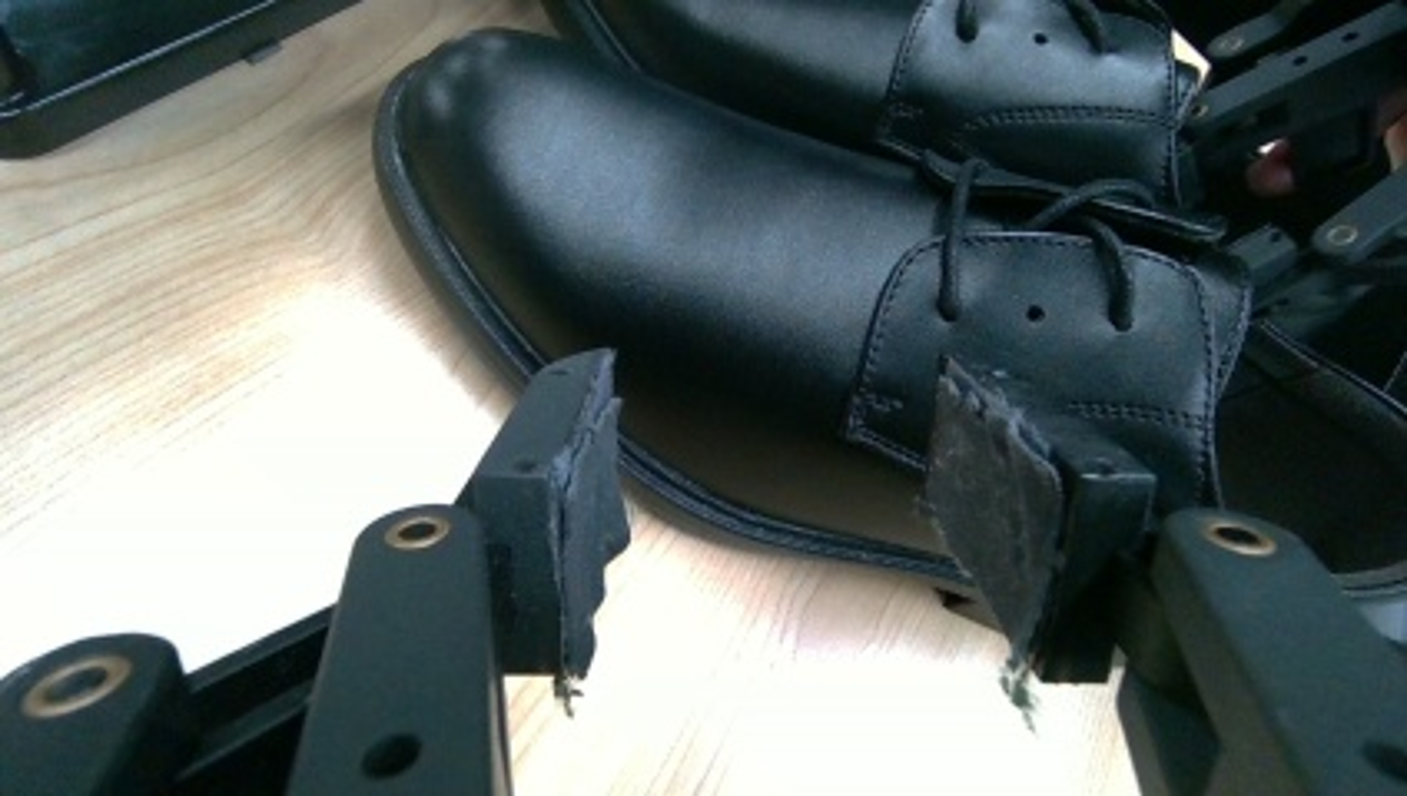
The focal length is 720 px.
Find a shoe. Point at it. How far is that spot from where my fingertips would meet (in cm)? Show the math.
Where the fingertips would meet: at (768, 410), depth ≈ 11.2 cm
Shoe: at (622, 220), depth ≈ 16.4 cm
Ahead = object depth - fingertip depth = 16.4 - 11.2 = 5.2 cm
Right of the fingertips ≈ -2.8 cm
Down from the fingertips ≈ -4.2 cm
Distance = sqrt(ahead^2 + right^2 + down^2) = sqrt(5.2^2 + (-2.8)^2 + (-4.2)^2) = 7.2 cm
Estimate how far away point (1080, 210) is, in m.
0.15
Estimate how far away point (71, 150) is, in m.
0.17
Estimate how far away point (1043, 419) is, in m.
0.09
